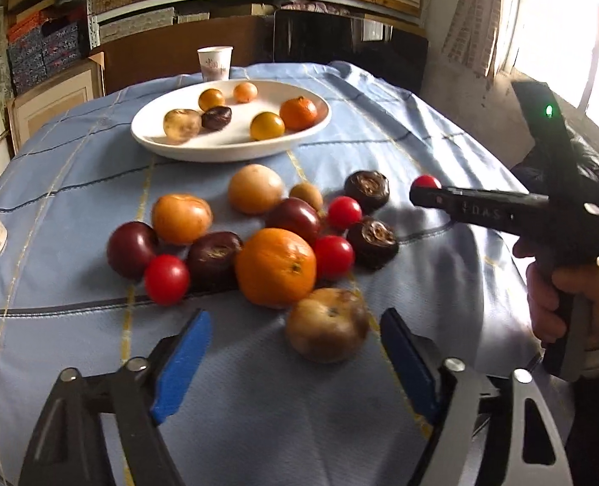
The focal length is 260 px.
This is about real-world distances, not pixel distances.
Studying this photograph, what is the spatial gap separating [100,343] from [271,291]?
123 millimetres

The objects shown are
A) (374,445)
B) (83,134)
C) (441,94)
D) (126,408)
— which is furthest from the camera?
(441,94)

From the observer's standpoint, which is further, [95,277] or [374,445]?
[95,277]

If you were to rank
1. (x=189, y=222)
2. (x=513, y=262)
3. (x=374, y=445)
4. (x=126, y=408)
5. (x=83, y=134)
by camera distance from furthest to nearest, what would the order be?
(x=83, y=134)
(x=513, y=262)
(x=189, y=222)
(x=374, y=445)
(x=126, y=408)

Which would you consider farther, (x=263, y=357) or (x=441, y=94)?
(x=441, y=94)

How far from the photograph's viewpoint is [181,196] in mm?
171

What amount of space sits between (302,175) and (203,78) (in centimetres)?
39.2

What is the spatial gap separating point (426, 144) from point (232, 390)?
0.362 meters

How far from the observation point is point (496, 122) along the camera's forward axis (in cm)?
104.1

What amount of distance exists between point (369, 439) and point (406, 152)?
332 mm

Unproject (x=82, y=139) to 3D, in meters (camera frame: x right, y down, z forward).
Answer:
(-0.364, -0.176, 0.298)

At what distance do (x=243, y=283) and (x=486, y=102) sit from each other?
1.645m

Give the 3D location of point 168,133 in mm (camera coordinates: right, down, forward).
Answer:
(-148, -124, 249)

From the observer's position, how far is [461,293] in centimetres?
17.5

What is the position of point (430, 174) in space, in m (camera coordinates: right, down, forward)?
(0.161, -0.084, 0.285)

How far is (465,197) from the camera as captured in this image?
0.464 ft

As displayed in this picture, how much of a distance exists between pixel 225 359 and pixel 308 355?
0.049 metres

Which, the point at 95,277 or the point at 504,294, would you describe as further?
the point at 504,294

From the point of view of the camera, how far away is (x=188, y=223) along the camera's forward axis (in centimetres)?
16.4

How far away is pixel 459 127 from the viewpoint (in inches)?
51.01

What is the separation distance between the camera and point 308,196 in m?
0.203

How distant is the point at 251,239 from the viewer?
144 mm

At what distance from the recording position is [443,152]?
336mm
